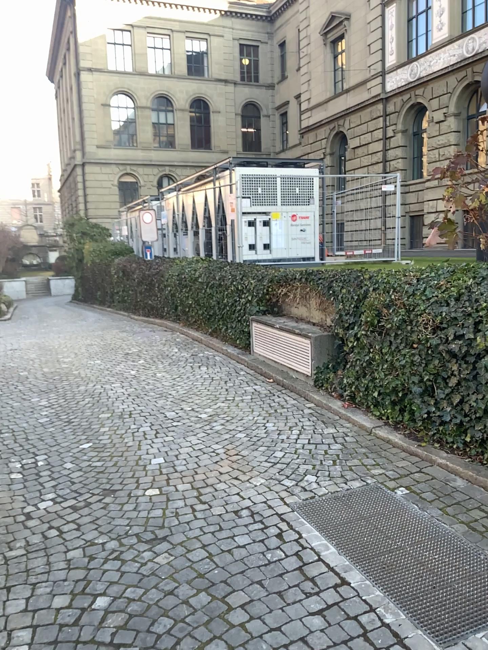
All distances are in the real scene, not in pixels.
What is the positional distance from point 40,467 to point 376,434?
8.60 ft

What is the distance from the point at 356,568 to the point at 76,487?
199 centimetres

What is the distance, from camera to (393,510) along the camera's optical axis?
10.4ft

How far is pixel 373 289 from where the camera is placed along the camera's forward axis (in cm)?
480

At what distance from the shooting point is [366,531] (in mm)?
2988

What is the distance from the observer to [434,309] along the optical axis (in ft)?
13.3

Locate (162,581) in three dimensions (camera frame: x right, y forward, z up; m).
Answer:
(-0.39, 2.63, -1.28)

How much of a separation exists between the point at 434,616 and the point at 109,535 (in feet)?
5.73

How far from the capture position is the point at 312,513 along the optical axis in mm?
3215

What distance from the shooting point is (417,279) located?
173 inches

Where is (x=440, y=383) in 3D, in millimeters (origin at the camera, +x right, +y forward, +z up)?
(1443, 3973, -481)

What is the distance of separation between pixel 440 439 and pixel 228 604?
2.15m

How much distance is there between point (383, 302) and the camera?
455 cm

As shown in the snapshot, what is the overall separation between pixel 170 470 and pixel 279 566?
141 cm

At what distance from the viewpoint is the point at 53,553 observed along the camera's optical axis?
9.54 feet

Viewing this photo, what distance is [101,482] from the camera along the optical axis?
3.77 metres

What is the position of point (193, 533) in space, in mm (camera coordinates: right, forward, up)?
(-281, 3053, -1215)
